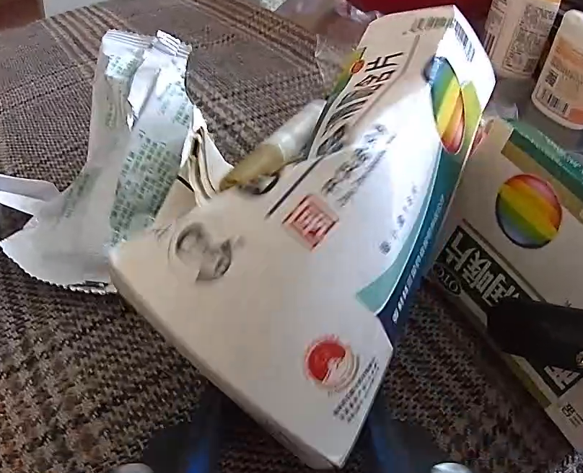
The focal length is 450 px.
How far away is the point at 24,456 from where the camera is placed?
0.338ft

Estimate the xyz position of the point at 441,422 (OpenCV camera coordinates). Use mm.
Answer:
(47, 57, 125)

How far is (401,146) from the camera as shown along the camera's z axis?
4.03 inches

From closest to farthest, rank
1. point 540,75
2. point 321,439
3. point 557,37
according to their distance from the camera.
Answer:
point 321,439, point 557,37, point 540,75

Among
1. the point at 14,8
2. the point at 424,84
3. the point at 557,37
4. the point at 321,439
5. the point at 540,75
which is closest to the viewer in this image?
the point at 321,439

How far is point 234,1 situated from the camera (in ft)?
1.200

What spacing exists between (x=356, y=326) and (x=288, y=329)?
0.050 ft

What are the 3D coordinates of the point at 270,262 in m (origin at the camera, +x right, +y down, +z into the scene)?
(-0.004, 0.005, 0.088)

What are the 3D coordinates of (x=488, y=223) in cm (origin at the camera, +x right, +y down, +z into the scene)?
(6.2, -0.5, 13.1)

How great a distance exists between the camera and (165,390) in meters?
0.125

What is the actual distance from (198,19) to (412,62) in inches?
10.72

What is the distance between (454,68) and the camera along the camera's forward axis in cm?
11.9

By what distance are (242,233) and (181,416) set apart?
64 millimetres

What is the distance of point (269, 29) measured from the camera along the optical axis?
31.8 centimetres

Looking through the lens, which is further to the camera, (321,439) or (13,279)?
(13,279)

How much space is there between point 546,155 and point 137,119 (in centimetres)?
13.5

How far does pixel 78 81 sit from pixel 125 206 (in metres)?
0.163

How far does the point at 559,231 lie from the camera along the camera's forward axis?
112mm

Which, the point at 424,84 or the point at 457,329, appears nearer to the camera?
the point at 424,84

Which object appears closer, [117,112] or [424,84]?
[424,84]

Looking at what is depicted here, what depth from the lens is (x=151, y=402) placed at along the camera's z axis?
12.1 centimetres

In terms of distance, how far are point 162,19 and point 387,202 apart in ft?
1.037

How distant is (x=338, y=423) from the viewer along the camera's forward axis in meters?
0.087
